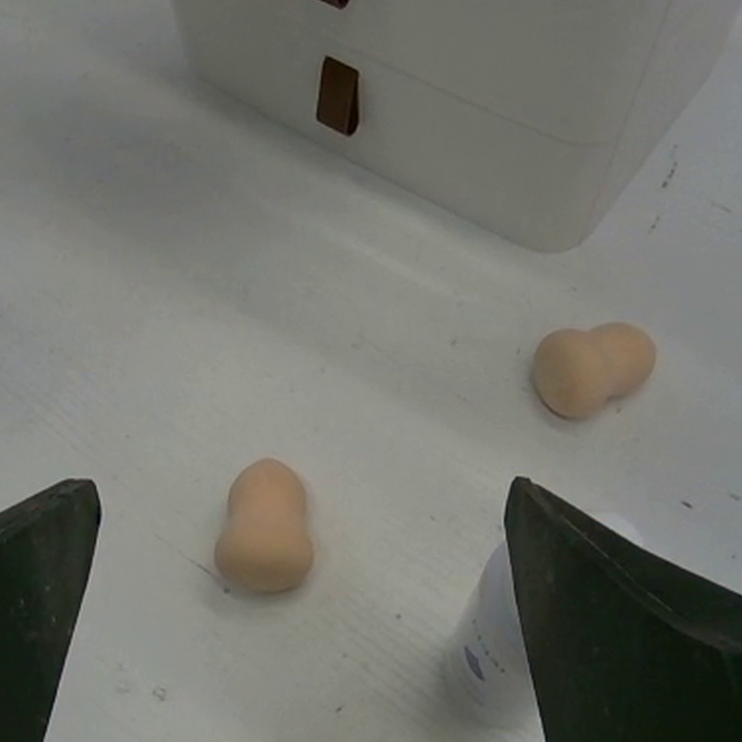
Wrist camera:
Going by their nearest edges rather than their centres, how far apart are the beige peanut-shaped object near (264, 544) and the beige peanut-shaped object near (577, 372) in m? 0.113 m.
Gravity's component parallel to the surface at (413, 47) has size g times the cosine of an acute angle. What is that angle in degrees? 3°.
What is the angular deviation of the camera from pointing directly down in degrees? 30°.
